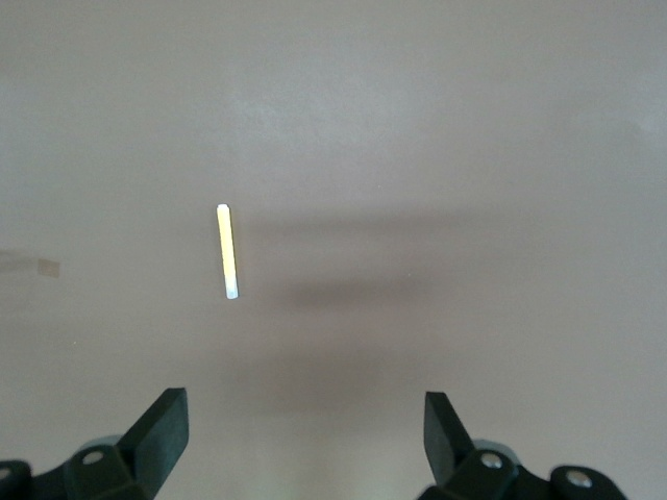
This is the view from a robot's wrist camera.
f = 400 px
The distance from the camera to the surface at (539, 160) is 54.6 cm.
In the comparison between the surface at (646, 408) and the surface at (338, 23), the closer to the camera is the surface at (338, 23).
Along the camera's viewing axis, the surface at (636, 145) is 54.3 cm out.
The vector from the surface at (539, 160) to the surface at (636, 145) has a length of 13.3 cm.
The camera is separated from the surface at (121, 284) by 57.4 cm.
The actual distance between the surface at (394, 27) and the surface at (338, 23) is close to 7.1 cm.
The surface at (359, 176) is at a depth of 54.7 cm.
